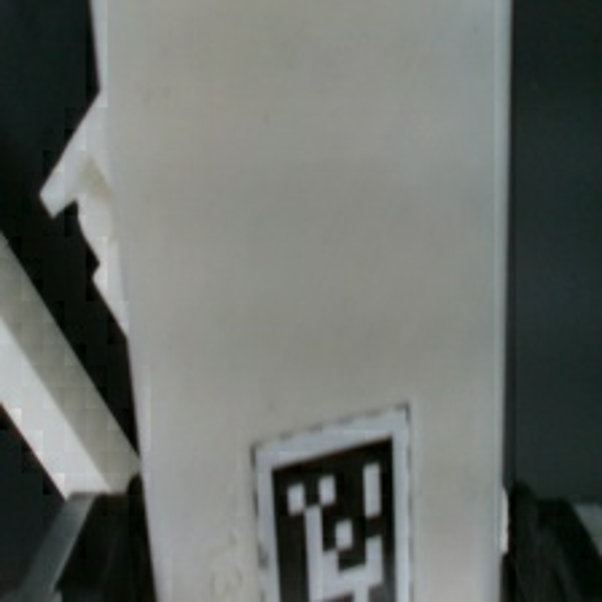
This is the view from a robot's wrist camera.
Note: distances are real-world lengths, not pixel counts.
**How far from point (79,425) is point (73,237)? Round it.**
6cm.

**What's the depth of point (73,237) in this frame? Round it.**
23cm.

**depth of point (79,425)
Round it.**
22cm.

